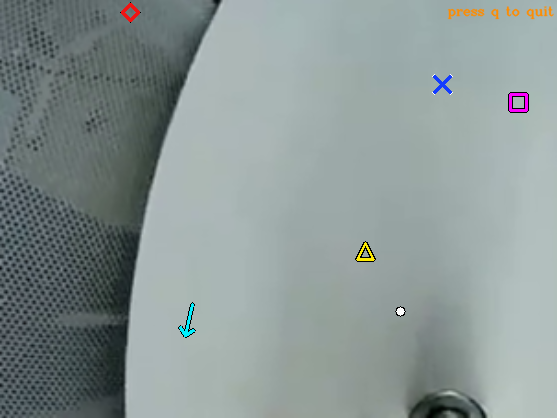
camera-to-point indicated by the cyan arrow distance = 0.22 metres.
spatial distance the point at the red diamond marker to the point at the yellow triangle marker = 0.22 metres.
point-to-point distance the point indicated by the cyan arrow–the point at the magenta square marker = 0.22 metres.
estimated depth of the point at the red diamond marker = 0.25 metres.
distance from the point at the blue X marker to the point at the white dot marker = 0.12 metres.
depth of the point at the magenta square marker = 0.20 metres.
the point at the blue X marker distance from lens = 0.21 metres.
